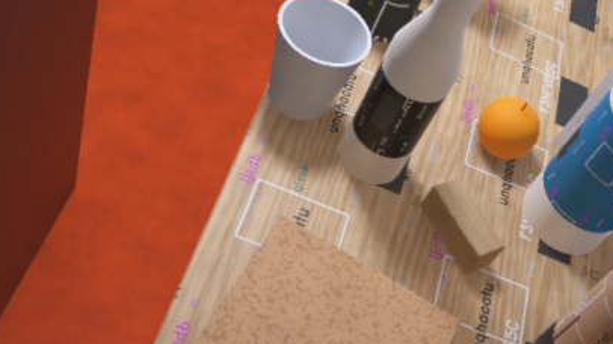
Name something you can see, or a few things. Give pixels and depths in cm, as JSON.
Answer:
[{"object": "block", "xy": [461, 225], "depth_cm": 74.1}]

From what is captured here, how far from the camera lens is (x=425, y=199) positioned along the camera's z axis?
0.774 meters

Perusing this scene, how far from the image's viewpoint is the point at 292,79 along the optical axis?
0.760 metres

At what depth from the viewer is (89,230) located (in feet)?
5.480

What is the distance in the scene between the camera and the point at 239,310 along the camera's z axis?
2.057 ft

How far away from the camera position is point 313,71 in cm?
74.0

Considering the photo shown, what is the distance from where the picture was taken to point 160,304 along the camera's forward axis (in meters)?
1.618

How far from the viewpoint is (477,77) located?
91.0 centimetres
